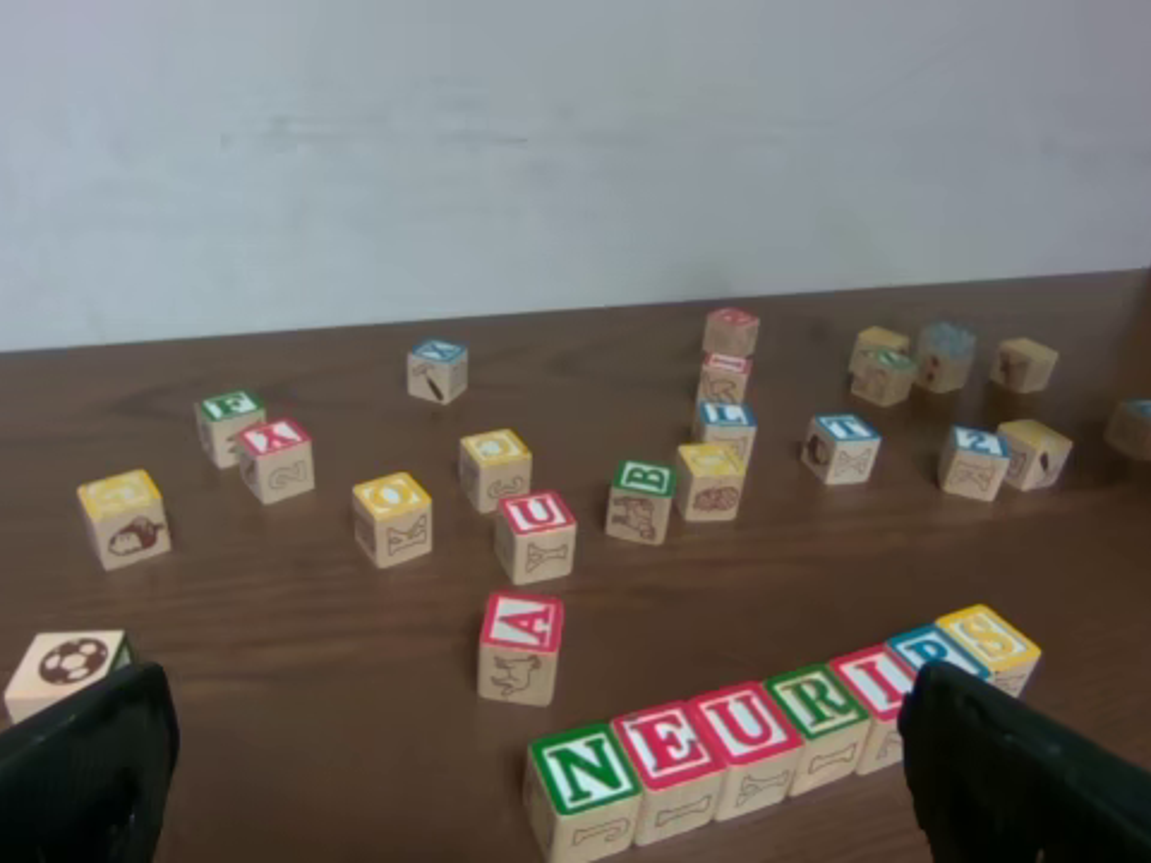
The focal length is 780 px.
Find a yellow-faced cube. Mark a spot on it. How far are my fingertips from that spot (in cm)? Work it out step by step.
Where the fingertips would meet: at (525, 709), depth ≈ 9.5 cm
Yellow-faced cube: at (492, 454), depth ≈ 40.7 cm
Ahead = object depth - fingertip depth = 40.7 - 9.5 = 31.2 cm
Right of the fingertips ≈ -2.0 cm
Down from the fingertips ≈ -2.3 cm
Distance = √(ahead² + right² + down²) = √(31.2² + (-2.0)² + (-2.3)²) = 31.3 cm
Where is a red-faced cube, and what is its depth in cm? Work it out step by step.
Pixel: (749, 732)
Edge pixels: (738, 687), (765, 806)
Apparent size = √((765 - 738)² + (806 - 687)²) = 122 px
Physical size ≈ 4.0 cm
Distance from the camera = focal length · physical size / apparent size = 780 · 4.0 / 122 = 25.6 cm
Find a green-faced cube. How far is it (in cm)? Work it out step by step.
Pixel: (583, 794)
Edge pixels: (527, 813), (634, 777)
Apparent size = √((634 - 527)² + (813 - 777)²) = 113 px
Physical size ≈ 3.7 cm
Distance from the camera = focal length · physical size / apparent size = 780 · 3.7 / 113 = 25.5 cm
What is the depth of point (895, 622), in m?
0.36
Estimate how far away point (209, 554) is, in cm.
37.2
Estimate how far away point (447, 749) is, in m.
0.29
